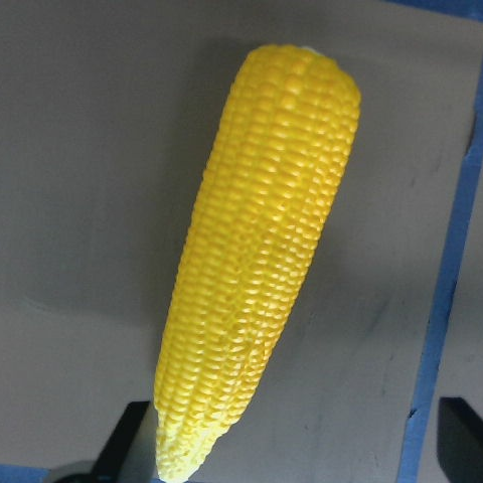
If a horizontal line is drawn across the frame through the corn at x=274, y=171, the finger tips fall below it.
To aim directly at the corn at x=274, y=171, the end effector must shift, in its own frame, up.
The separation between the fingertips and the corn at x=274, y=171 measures 8 centimetres.
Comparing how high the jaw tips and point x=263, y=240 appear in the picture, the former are lower.
